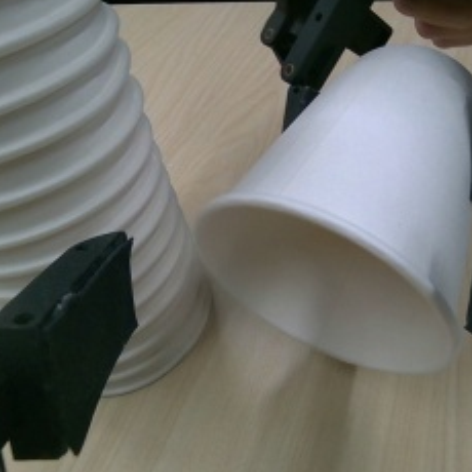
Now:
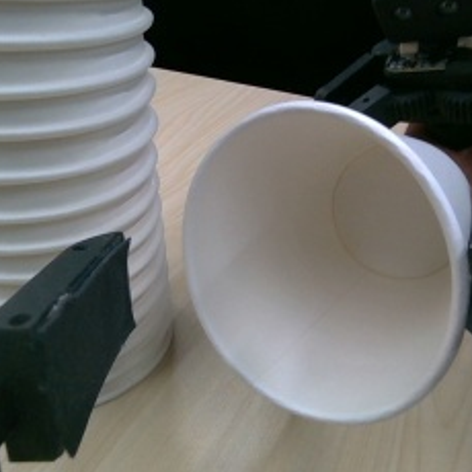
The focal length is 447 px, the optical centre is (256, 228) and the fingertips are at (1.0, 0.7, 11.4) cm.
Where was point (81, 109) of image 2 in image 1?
[54, 111]
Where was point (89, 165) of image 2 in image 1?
[80, 167]
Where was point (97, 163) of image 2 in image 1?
[88, 162]
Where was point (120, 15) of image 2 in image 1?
out of view
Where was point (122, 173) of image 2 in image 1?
[117, 163]
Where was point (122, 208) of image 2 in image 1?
[127, 198]
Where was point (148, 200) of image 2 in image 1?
[153, 179]
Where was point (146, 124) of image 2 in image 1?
[131, 101]
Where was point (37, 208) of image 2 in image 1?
[39, 223]
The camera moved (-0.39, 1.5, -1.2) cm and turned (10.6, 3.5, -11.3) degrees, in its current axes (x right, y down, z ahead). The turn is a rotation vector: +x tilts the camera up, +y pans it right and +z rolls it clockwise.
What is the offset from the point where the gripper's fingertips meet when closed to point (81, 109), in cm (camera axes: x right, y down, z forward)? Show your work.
Same point in image 1: (54, 111)
Lens distortion: small
With the camera's turn undone = (54, 111) rotated by (-10.6, -3.5, 11.3) degrees = (48, 155)
Parallax in y = 155 - 109 = 46 px
Pixels from centre = 155 - 228 = -73 px
Depth = (focal length * move down - pixels from centre * move ahead) / parallax = (447 * 1.5 - (-73) * (-1.2)) / 46 = (670.5 - 87.6) / 46 = 582.9 / 46 = 12.7 cm
Right of the camera = (x - centre x) * depth / focal length = (81 - 256) * 12.7 / 447 = -5.0 cm
Down from the camera = (y - centre y) * depth / focal length = (109 - 228) * 12.7 / 447 = -3.4 cm
Offset = (right, down, depth) - fingertips = (-5.0, -3.4, 12.7) - (1.0, 0.7, 11.4) = (-6.0, -4.1, 1.3) cm
Would the fingertips close on that exact spot? no
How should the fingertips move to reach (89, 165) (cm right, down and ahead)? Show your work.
Same point in image 1: (80, 167)
Lens distortion: small
With the camera's turn undone = (80, 167) rotated by (-10.6, -3.5, 11.3) degrees = (58, 213)
Parallax in y = 213 - 165 = 48 px
Pixels from centre = 213 - 228 = -15 px
Depth = (focal length * move down - pixels from centre * move ahead) / parallax = (447 * 1.5 - (-15) * (-1.2)) / 48 = (670.5 - 18) / 48 = 652.5 / 48 = 13.6 cm
Right of the camera = (x - centre x) * depth / focal length = (89 - 256) * 13.6 / 447 = -5.1 cm
Down from the camera = (y - centre y) * depth / focal length = (165 - 228) * 13.6 / 447 = -1.9 cm
Offset = (right, down, depth) - fingertips = (-5.1, -1.9, 13.6) - (1.0, 0.7, 11.4) = (-6.1, -2.6, 2.2) cm
Would the fingertips close on that exact spot? no
